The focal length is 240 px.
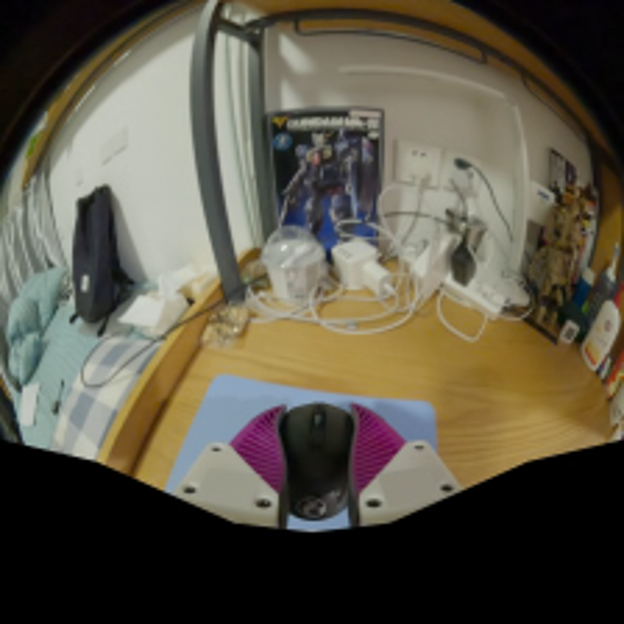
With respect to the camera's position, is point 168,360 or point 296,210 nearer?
point 168,360

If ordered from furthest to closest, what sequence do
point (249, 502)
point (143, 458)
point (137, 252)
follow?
point (137, 252) → point (143, 458) → point (249, 502)

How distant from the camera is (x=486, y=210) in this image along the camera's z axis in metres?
0.377

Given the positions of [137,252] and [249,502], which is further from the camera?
[137,252]

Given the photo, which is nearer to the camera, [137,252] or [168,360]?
[168,360]

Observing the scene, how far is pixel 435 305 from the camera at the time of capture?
0.372 meters

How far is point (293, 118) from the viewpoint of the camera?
30.3 centimetres

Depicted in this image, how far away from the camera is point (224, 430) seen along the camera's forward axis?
0.234 meters

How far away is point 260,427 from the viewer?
0.116 m

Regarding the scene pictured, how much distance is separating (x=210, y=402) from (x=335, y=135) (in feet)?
1.392

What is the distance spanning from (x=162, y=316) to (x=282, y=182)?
361 millimetres

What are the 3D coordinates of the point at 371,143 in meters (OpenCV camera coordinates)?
(0.094, -0.265, 0.310)

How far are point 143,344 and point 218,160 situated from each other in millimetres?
358

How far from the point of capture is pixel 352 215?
1.308ft

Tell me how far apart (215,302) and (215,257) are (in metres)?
0.071

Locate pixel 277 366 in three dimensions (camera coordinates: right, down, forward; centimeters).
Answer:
(-4.5, 7.0, 30.1)

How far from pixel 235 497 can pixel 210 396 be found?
229 mm

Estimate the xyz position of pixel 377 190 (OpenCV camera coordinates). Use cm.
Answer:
(10.9, -20.1, 36.3)

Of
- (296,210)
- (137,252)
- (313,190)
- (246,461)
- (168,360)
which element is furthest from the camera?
(137,252)

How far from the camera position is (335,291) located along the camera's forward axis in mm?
412

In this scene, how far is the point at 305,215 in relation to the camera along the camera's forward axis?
1.372ft

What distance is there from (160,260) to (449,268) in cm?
79.8

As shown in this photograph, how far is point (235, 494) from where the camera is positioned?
0.213 ft
